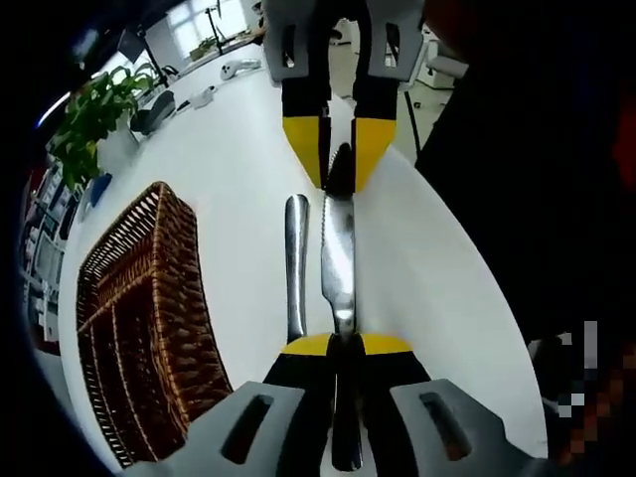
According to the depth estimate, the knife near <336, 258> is 14 cm from the camera.
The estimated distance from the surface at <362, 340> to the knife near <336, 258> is 6 cm.
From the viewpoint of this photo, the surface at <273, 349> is 12 cm away.
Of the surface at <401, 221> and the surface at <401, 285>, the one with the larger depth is the surface at <401, 221>.
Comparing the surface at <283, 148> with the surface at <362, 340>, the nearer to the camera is the surface at <362, 340>.
